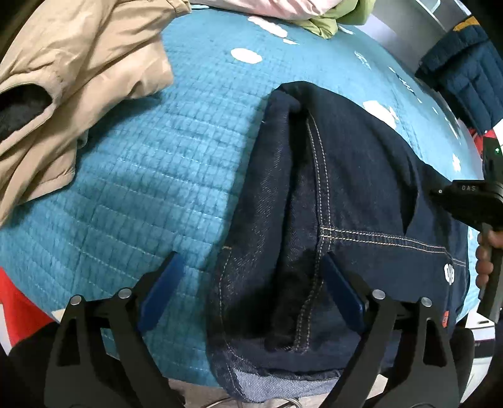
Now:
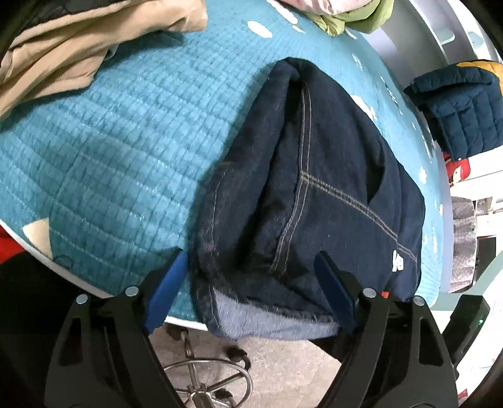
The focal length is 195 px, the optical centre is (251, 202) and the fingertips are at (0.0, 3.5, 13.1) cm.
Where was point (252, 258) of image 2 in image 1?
[270, 341]
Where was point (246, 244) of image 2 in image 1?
[260, 324]
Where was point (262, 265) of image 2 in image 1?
[282, 348]
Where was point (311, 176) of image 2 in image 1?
[334, 228]
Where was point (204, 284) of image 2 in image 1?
[222, 365]
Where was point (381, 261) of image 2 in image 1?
[426, 287]
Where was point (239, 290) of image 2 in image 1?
[260, 364]
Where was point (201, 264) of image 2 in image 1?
[216, 351]
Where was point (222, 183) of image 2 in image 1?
[225, 275]
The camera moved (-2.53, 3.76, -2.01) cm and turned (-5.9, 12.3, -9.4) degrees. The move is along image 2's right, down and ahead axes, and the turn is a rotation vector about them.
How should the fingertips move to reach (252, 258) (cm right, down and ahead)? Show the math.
Match in image 1: (270, 341)
Lens distortion: too large to triangulate
Depth by eye ≈ 12.5 cm
Right of the camera = (x − centre x) × depth ÷ focal length = (252 − 251) × 12.5 ÷ 195 = 0.1 cm
Down from the camera = (y − centre y) × depth ÷ focal length = (258 − 202) × 12.5 ÷ 195 = 3.6 cm
From the fingertips = (right, down, depth) − fingertips = (0.1, 3.6, 12.5) − (0.0, 3.5, 13.1) = (0.1, 0.1, -0.6) cm
Between the fingers? yes
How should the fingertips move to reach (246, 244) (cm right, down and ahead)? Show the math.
Match in image 1: (260, 324)
Lens distortion: too large to triangulate
Depth by eye ≈ 13.1 cm
Right of the camera = (x − centre x) × depth ÷ focal length = (246 − 251) × 13.1 ÷ 195 = -0.3 cm
Down from the camera = (y − centre y) × depth ÷ focal length = (244 − 202) × 13.1 ÷ 195 = 2.8 cm
From the fingertips = (right, down, depth) − fingertips = (-0.3, 2.8, 13.1) − (0.0, 3.5, 13.1) = (-0.3, -0.7, 0.0) cm
Between the fingers? yes
